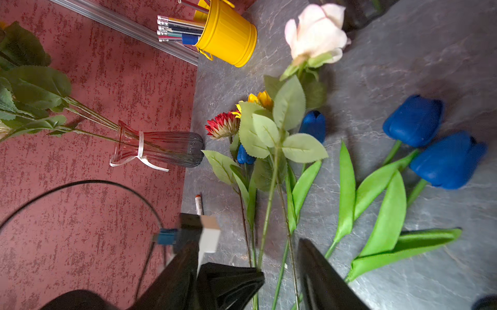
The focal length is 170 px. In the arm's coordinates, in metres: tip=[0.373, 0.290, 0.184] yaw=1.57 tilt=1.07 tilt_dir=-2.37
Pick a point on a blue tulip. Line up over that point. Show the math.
Blue tulip: at (411, 125)
Going straight down, the gripper lands at: (364, 222)
Offset right in the image: about 0.057 m
Offset up in the image: about 0.084 m
Image right, in the arm's axes = (cos(yaw), sin(yaw)) = (cos(1.57), sin(1.57)) = (0.001, 1.000)
Image up, in the arm's axes = (-sin(yaw), cos(yaw)) = (-1.000, 0.001)
Move = offset right * image right + offset up * image up = 0.057 * (0.001, 1.000) + 0.084 * (-1.000, 0.001) = (-0.084, 0.057) m
New position = tip + move = (0.373, 0.290) + (-0.084, 0.057) = (0.289, 0.347) m
Length of the move = sqrt((-0.084)^2 + 0.057^2) = 0.102 m
Already lined up (within 0.02 m)? 0.102 >= 0.02, so no
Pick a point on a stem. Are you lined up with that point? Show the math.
Stem: at (397, 144)
Going straight down, the gripper lands at: (364, 222)
Offset right in the image: about 0.043 m
Offset up in the image: about 0.073 m
Image right, in the arm's axes = (cos(yaw), sin(yaw)) = (cos(1.57), sin(1.57)) = (0.001, 1.000)
Image up, in the arm's axes = (-sin(yaw), cos(yaw)) = (-1.000, 0.001)
Move = offset right * image right + offset up * image up = 0.043 * (0.001, 1.000) + 0.073 * (-1.000, 0.001) = (-0.073, 0.043) m
New position = tip + move = (0.373, 0.290) + (-0.073, 0.043) = (0.300, 0.333) m
Length of the move = sqrt((-0.073)^2 + 0.043^2) = 0.085 m
Lined up (within 0.02 m)? 0.085 >= 0.02, so no
